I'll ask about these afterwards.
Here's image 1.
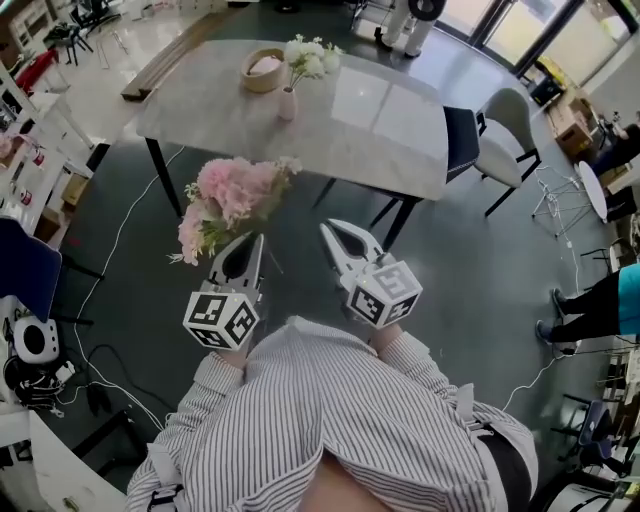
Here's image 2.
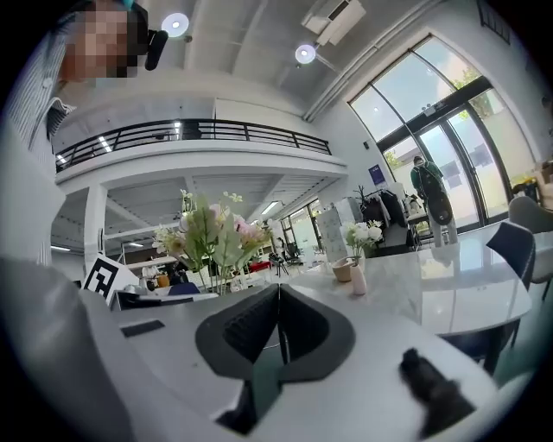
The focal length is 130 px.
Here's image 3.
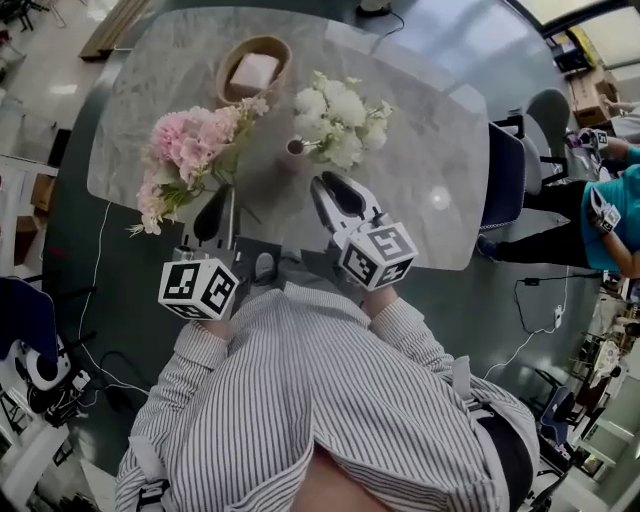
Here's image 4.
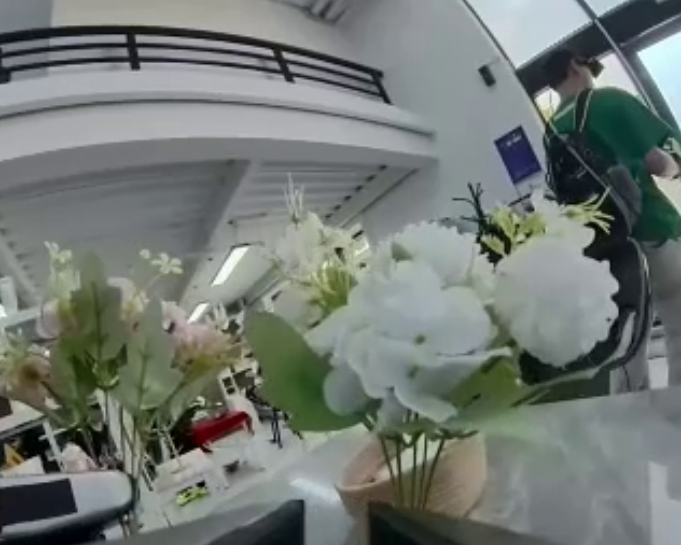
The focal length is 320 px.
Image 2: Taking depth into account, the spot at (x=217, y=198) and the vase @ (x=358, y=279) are 11.8 feet apart.
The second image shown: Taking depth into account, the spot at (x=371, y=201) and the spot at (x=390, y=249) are 4.0 feet apart.
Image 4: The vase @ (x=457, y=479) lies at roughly 1.0 feet from the camera.
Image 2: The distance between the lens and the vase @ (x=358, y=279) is 1.5 feet.
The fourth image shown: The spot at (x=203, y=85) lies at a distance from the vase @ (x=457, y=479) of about 8.1 feet.
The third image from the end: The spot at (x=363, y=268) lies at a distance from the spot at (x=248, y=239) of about 2.8 feet.
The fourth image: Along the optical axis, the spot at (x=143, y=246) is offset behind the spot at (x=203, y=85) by 3.6 feet.
